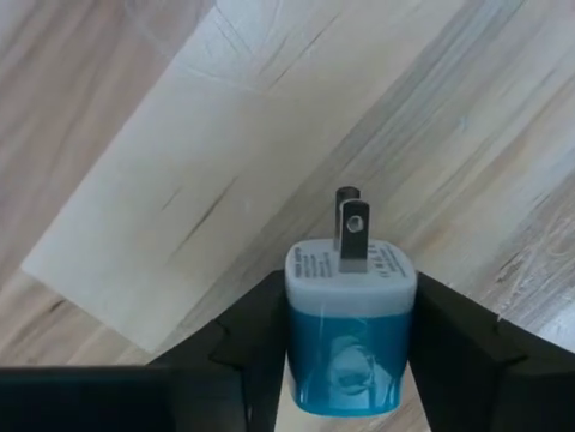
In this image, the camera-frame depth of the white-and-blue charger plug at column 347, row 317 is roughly 8.2 centimeters.
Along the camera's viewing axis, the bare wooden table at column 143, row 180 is 10.3 centimeters out.
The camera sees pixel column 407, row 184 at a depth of 10.4 centimeters.
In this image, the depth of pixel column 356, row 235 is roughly 8.8 centimeters.
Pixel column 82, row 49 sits 9.4 centimeters from the camera.
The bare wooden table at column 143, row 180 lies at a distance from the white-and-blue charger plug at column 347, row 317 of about 6.3 centimeters.
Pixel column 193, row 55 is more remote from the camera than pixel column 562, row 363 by 4.0 centimeters.
